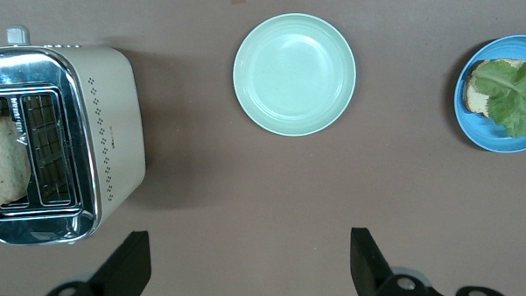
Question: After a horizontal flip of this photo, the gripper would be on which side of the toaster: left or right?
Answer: left

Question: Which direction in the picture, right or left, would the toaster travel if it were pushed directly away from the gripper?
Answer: left

